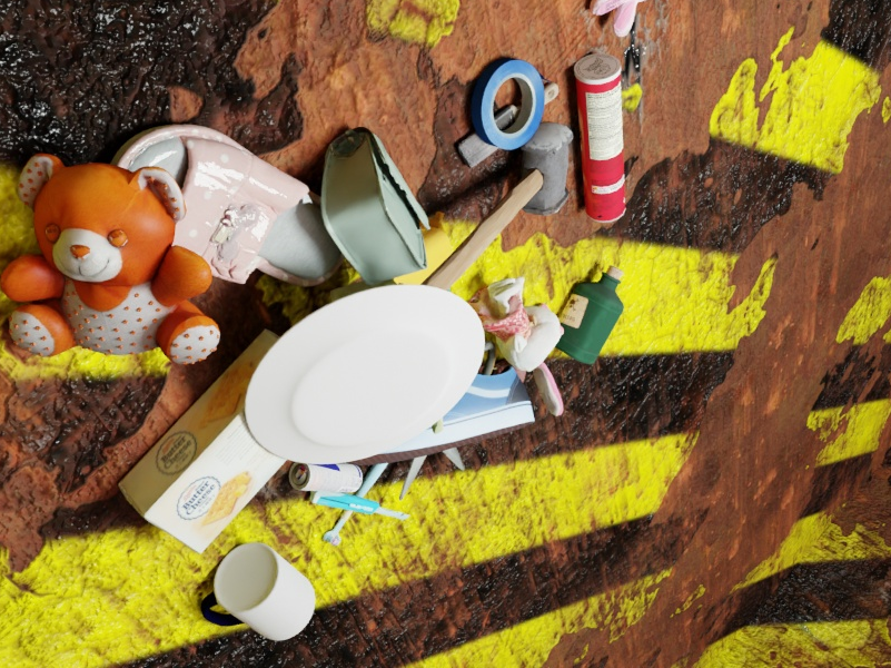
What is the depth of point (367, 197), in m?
0.928
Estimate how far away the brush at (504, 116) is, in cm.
110.8
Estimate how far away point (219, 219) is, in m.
0.860
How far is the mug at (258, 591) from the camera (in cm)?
113.3
